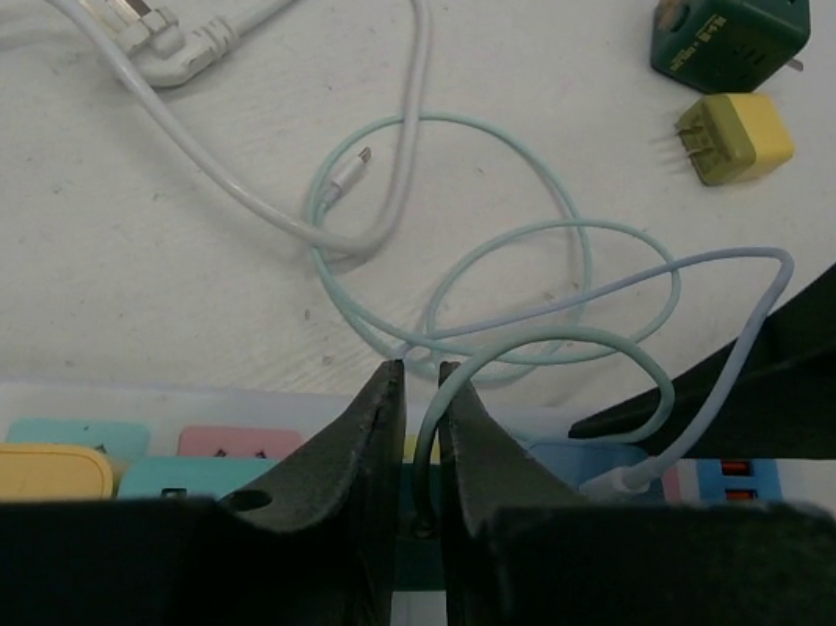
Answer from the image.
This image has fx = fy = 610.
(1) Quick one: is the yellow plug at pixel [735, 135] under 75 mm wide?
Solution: yes
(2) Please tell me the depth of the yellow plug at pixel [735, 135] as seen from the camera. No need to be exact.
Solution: 12 in
